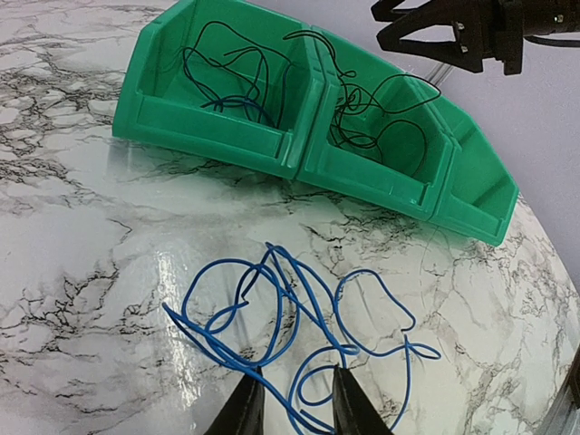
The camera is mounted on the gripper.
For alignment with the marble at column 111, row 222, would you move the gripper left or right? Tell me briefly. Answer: Left, judging by the image.
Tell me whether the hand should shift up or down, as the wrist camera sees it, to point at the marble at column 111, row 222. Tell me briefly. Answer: Needs to go up.
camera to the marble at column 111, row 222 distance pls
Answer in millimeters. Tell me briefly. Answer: Roughly 153mm.
